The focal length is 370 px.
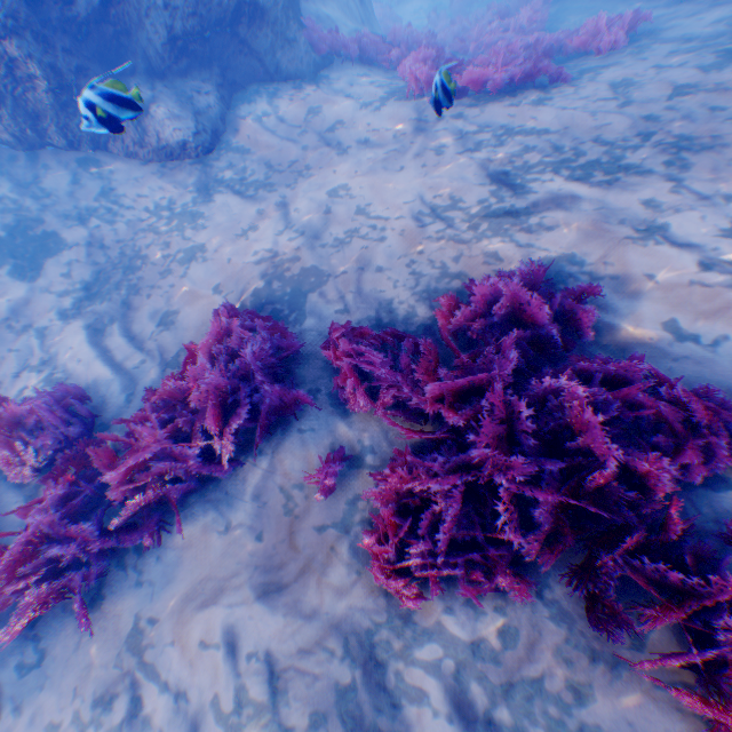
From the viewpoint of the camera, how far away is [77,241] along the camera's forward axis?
21.6 feet

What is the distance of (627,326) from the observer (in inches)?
128

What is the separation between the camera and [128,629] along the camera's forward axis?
3.04 meters

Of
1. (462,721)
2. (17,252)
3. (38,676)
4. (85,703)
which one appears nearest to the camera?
(462,721)

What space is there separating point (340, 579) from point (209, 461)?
161 centimetres

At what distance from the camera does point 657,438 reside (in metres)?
2.42

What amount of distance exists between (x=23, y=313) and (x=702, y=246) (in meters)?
9.15

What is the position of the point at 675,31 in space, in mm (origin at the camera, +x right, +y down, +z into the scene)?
(5779, -6248, 6836)

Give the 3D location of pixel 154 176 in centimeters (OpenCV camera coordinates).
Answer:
(-416, -374, 722)

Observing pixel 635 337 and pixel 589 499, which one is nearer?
pixel 589 499

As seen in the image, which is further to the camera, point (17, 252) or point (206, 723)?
point (17, 252)

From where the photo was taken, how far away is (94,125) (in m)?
3.71

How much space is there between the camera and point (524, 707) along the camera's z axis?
2174 mm

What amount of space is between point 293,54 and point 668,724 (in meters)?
10.9

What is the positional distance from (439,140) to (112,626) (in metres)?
7.16

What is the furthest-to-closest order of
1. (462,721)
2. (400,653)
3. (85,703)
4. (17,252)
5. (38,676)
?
1. (17,252)
2. (38,676)
3. (85,703)
4. (400,653)
5. (462,721)

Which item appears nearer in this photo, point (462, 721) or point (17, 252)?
point (462, 721)

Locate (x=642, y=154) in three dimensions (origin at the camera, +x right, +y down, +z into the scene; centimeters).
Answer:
(329, -251, 436)

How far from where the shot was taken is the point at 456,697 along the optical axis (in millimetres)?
2277

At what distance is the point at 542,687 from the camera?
7.20 feet

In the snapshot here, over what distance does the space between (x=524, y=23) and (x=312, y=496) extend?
12.9m

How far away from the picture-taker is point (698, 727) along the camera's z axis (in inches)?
77.0

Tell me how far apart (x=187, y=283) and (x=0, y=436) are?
2.85 m
